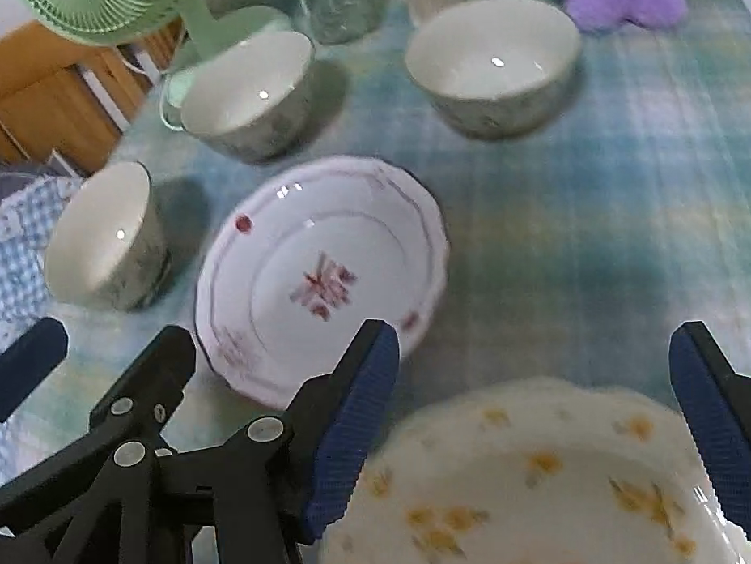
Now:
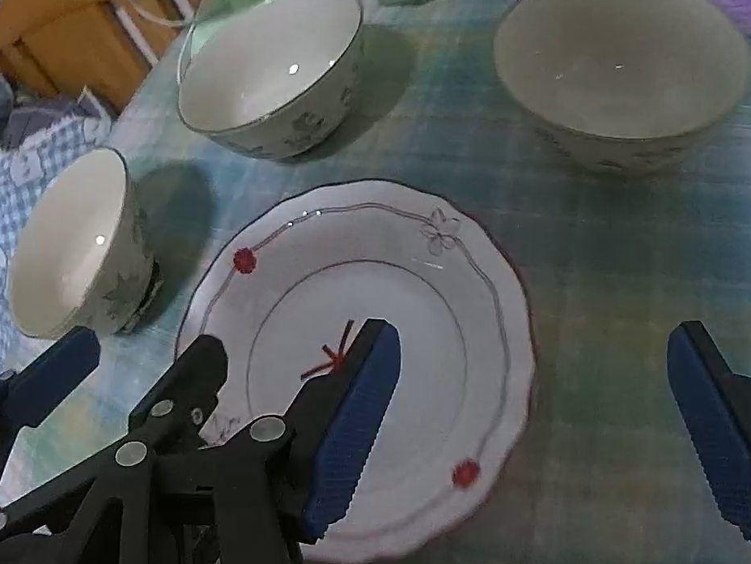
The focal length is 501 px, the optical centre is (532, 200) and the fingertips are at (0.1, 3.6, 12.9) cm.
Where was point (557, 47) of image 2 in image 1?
[450, 54]
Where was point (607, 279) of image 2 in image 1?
[499, 203]
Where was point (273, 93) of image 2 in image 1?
[252, 109]
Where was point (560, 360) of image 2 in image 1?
[470, 255]
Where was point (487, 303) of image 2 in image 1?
[415, 219]
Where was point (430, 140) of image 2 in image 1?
[368, 133]
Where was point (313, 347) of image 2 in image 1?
[297, 276]
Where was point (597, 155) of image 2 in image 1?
[479, 114]
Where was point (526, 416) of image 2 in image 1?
[446, 279]
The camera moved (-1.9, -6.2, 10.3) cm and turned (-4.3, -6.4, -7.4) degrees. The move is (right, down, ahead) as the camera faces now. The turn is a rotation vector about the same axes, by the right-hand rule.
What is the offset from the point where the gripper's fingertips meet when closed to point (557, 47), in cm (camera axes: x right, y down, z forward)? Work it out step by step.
Same point in image 1: (450, 54)
Lens distortion: too large to triangulate
Estimated depth ≈ 25.8 cm
Right of the camera ≈ 1.3 cm
Down from the camera ≈ -8.2 cm
From the fingertips = (right, down, depth) - fingertips = (1.3, -8.2, 25.8) - (0.1, 3.6, 12.9) = (1.2, -11.8, 12.9) cm
Would the fingertips close on that exact spot? no
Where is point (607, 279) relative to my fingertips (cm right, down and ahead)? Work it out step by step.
Same point in image 1: (499, 203)
Lens distortion: small
Corrected for the turn = (499, 203) rotated by (4.3, 6.4, 7.4) degrees = (557, 165)
Parallax in y = 165 - 279 = -114 px
Pixels from centre = 165 - 200 = -35 px
Depth = (focal length × move down - pixels from centre × move ahead) / parallax = (501 × (-6.2) - (-35) × 10.3) / (-114) = (-3106.2 - (-360.5)) / (-114) = -2745.7 / (-114) = 24.1 cm
Right of the camera = (x - centre x) × depth / focal length = (607 - 532) × 24.1 / 501 = 3.6 cm
Down from the camera = (y - centre y) × depth / focal length = (279 - 200) × 24.1 / 501 = 3.8 cm
From the fingertips = (right, down, depth) - fingertips = (3.6, 3.8, 24.1) - (0.1, 3.6, 12.9) = (3.5, 0.2, 11.2) cm
Would the fingertips close on that exact spot? no
